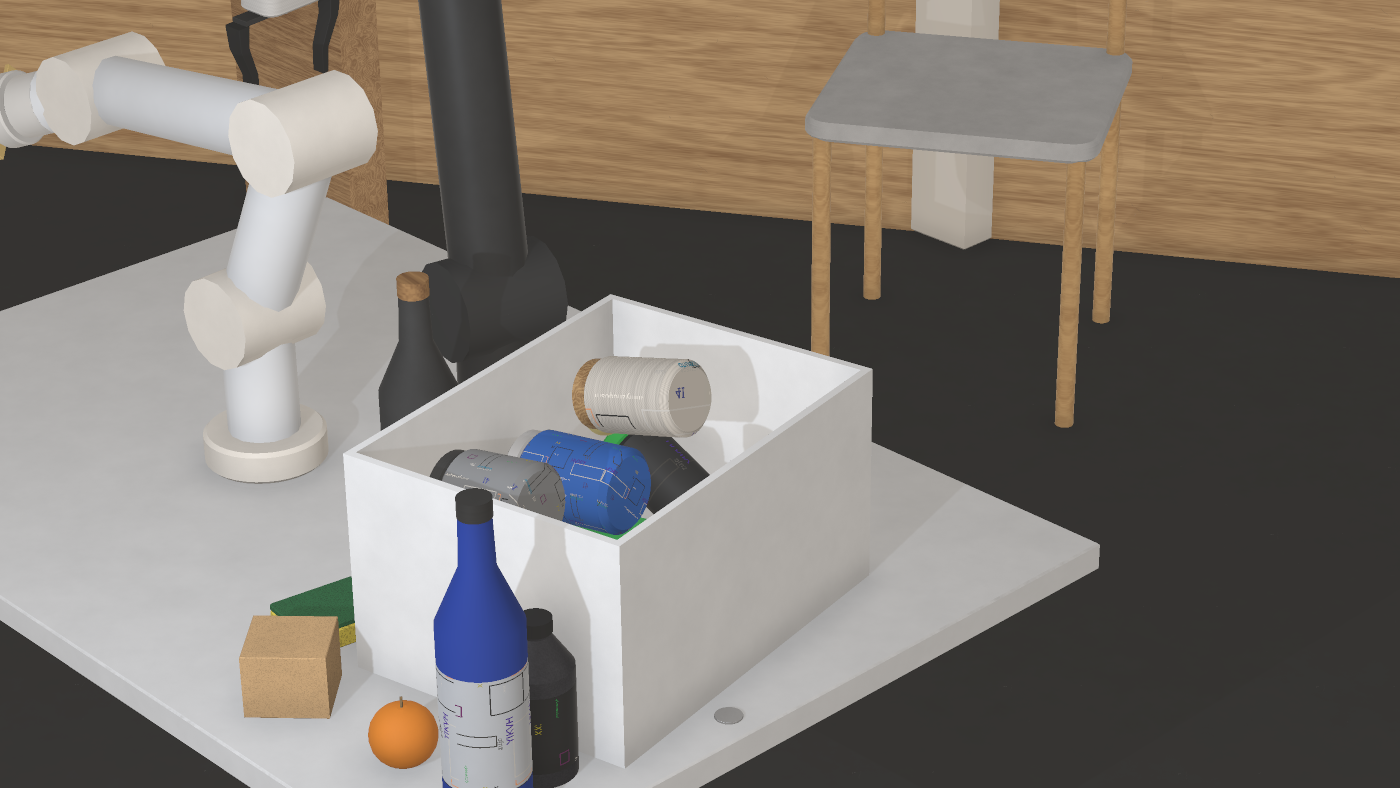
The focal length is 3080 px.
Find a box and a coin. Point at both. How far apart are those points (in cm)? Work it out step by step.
Box: at (290, 667), depth ≈ 270.4 cm
Coin: at (728, 715), depth ≈ 272.2 cm
Offset in the image plane ≈ 38.8 cm
Depth offset = 272.2 - 270.4 = 1.8 cm
Distance = √(offset in the image plane² + depth offset²) = √(38.8² + 1.8²) = 38.8 cm
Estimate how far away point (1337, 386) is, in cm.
477.0
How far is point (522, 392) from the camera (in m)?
2.90
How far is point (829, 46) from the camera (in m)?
5.21
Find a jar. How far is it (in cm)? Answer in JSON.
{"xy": [592, 478], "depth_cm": 278.7}
